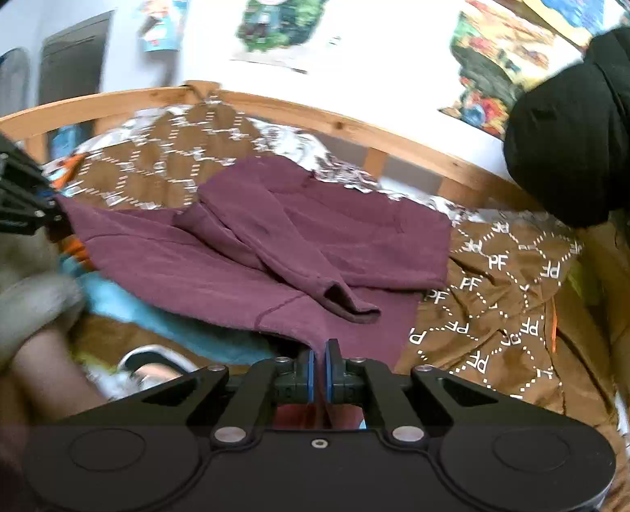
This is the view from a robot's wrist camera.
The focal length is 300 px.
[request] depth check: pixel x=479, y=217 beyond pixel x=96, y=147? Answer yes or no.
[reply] yes
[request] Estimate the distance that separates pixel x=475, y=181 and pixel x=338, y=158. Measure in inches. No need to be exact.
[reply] roughly 13 inches
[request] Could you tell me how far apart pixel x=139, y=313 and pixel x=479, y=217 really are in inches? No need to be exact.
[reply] roughly 25 inches
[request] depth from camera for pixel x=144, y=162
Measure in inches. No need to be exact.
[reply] roughly 18 inches
